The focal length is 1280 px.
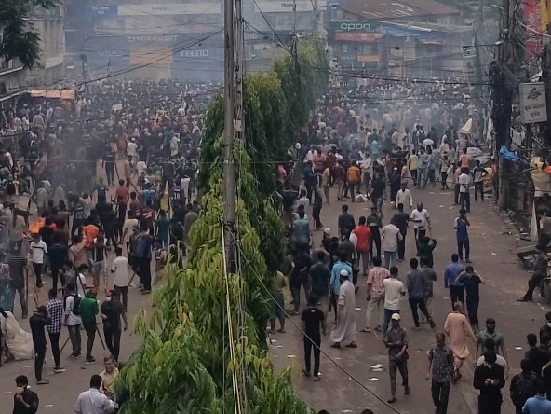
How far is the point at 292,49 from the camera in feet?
119

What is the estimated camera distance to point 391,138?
130 feet

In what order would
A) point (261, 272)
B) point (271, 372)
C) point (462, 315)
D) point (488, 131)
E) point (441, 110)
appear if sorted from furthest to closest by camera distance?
point (441, 110) > point (488, 131) > point (462, 315) > point (261, 272) > point (271, 372)

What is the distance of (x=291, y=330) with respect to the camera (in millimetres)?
18172

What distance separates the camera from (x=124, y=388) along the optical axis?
8.48 meters

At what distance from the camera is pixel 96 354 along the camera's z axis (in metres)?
16.4

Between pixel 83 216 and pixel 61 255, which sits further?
pixel 83 216

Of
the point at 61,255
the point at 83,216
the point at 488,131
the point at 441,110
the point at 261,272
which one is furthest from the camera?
the point at 441,110

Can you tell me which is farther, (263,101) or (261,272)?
(263,101)

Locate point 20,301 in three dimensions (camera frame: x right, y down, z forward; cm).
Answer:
(-385, 142, 1929)

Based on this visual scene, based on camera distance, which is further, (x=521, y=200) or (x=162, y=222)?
(x=521, y=200)

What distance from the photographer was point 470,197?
31.8 meters

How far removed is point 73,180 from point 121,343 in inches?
457

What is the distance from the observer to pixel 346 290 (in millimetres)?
16445

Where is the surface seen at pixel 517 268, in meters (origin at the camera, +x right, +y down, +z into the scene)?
(4.29, 1.08, 22.79)

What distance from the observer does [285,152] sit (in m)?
28.3

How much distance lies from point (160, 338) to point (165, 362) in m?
0.57

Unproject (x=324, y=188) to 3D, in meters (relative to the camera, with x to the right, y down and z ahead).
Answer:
(1.17, -0.43, 30.60)

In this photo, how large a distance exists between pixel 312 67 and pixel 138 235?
71.3 ft

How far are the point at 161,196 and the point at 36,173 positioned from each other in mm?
4435

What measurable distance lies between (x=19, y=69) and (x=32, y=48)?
31670 mm

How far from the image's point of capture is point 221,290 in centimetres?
917

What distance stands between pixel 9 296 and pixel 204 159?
4249 millimetres
